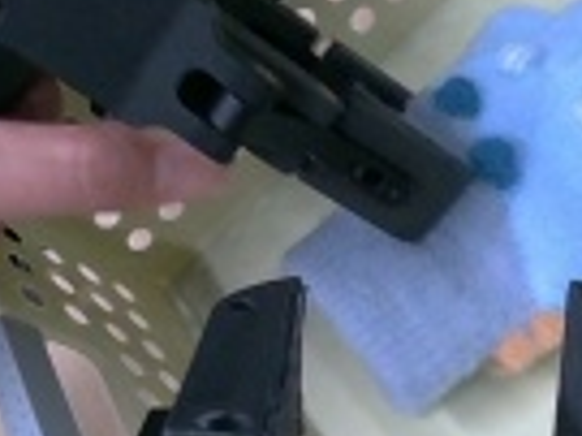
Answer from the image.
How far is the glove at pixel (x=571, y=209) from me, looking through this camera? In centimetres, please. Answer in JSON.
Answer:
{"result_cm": 23.0}
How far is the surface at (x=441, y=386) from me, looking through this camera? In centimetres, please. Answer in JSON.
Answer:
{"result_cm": 22.8}
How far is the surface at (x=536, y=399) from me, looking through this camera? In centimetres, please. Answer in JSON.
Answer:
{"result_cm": 23.8}
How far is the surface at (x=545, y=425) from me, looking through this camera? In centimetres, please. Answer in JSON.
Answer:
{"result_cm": 23.4}
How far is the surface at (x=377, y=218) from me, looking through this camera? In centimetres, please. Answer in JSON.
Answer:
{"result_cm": 22.5}
